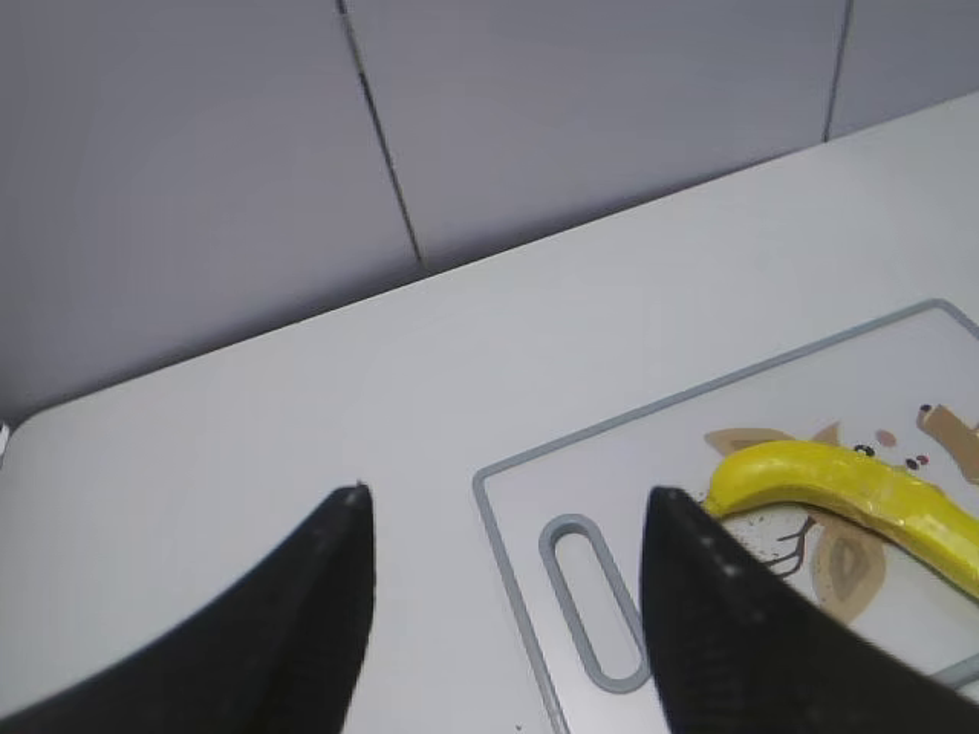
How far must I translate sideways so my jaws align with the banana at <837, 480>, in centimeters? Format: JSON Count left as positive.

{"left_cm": -19.5}

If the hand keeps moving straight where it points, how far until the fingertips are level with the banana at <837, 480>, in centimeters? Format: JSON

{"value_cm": 28.3}

